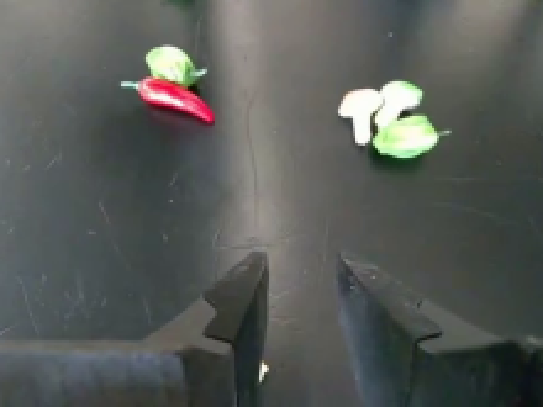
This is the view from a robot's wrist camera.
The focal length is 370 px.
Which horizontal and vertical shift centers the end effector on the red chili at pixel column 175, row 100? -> left 7.3 centimeters / up 3.9 centimeters
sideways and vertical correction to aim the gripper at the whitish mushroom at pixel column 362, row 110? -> right 4.6 centimeters / up 3.3 centimeters
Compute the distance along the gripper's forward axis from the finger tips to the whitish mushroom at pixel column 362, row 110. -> 14.3 centimeters
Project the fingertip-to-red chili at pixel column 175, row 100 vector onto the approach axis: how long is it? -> 14.9 centimeters
